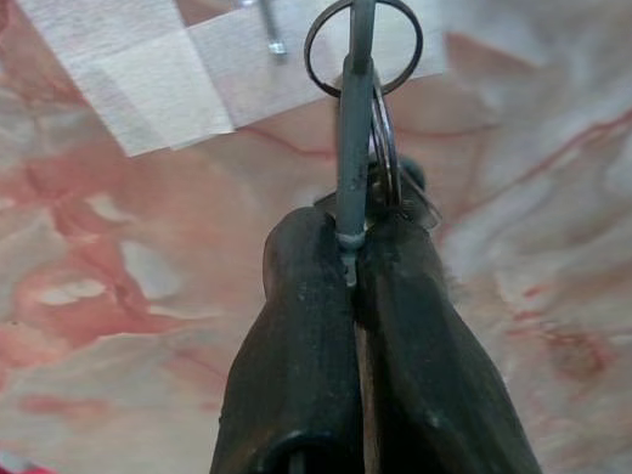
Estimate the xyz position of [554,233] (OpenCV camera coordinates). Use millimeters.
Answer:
(113, -2, 236)

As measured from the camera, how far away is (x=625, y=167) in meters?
0.213

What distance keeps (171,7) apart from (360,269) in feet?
0.292

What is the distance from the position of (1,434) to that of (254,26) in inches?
8.99

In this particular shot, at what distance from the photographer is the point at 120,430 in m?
0.265

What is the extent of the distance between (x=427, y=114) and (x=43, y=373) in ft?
0.626

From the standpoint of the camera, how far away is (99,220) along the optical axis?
0.167 meters

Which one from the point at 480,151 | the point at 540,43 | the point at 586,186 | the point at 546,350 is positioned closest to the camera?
the point at 540,43

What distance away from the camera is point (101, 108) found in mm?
140

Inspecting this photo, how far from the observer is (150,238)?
179 mm

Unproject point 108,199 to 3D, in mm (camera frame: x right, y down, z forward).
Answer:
(-68, -12, 163)

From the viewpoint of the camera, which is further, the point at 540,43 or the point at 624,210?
the point at 624,210

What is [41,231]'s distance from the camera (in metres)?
0.165

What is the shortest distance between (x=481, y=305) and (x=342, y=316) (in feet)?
0.716

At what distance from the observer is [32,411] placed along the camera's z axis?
0.762ft

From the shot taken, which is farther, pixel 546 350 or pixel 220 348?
pixel 546 350

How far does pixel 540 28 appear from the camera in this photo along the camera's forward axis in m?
0.155

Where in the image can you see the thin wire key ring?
[364,44]

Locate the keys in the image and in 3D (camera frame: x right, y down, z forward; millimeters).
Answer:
(361, 114), at (8, -21, 85)
